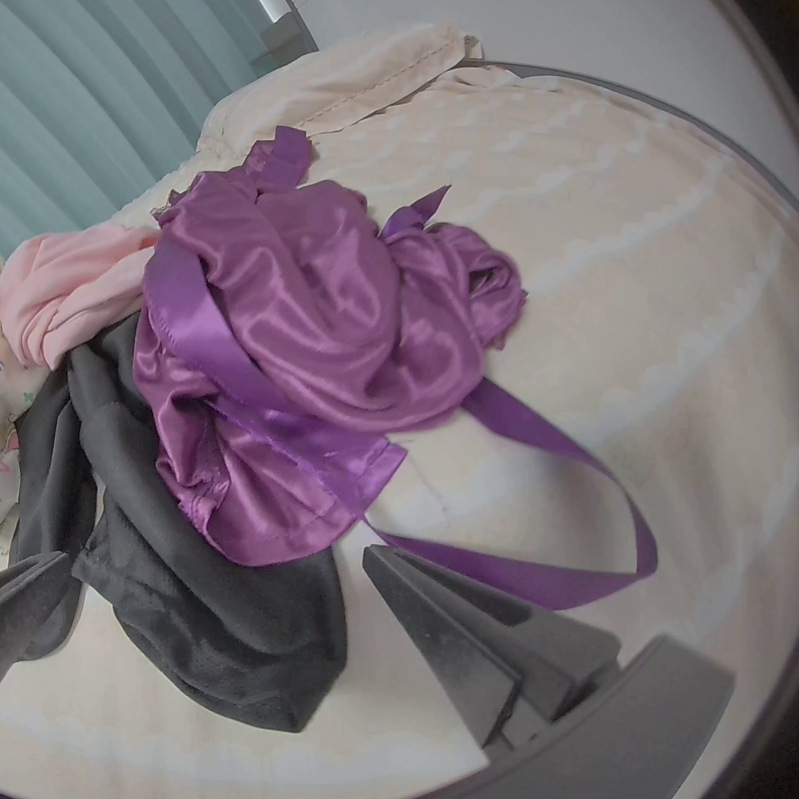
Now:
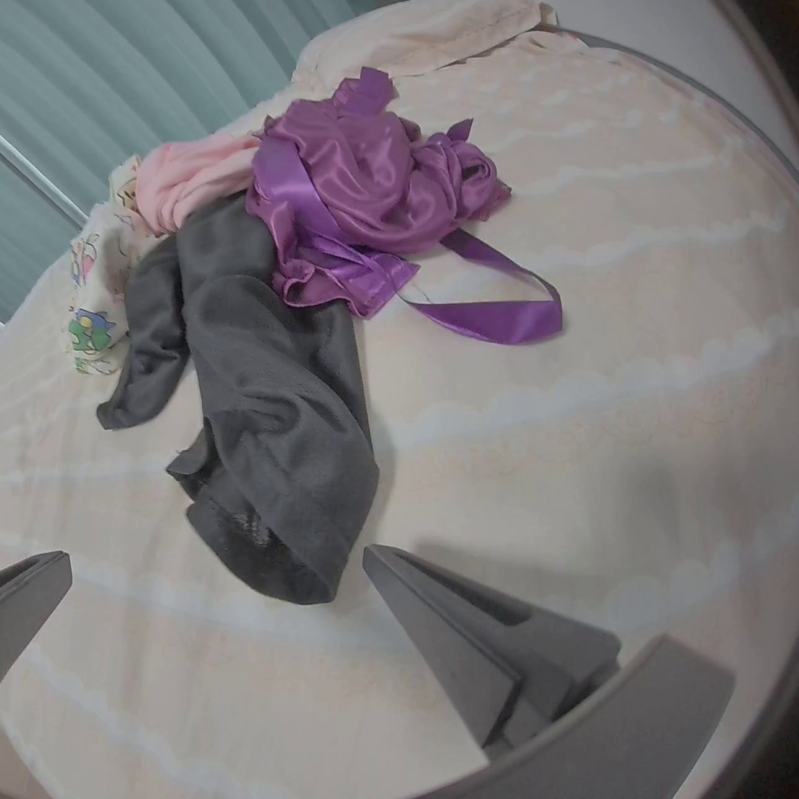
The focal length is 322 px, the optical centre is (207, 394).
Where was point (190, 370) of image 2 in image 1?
[96, 596]
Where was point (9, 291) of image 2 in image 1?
out of view
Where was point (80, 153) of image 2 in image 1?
out of view
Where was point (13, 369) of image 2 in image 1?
out of view
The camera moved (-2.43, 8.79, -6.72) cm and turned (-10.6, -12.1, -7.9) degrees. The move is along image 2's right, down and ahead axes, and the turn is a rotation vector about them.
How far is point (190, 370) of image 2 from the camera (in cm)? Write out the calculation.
Match in image 1: (96, 596)
Lens distortion: too large to triangulate
Depth by eye ≈ 24.3 cm
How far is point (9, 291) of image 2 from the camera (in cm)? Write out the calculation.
Match in image 1: out of view, so can't triangulate
Depth by eye ≈ 228.0 cm
